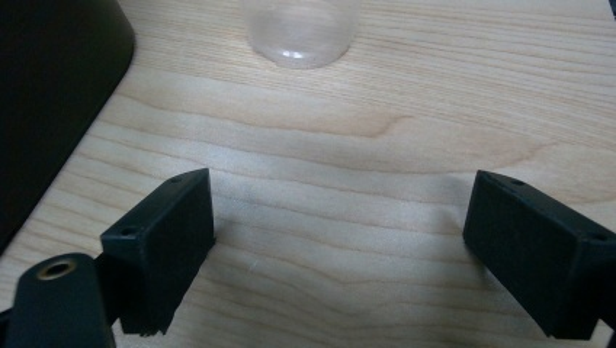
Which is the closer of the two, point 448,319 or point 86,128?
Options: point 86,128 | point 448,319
point 448,319
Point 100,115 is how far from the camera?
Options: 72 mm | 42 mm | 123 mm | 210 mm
123 mm
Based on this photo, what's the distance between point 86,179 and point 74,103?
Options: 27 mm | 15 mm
27 mm
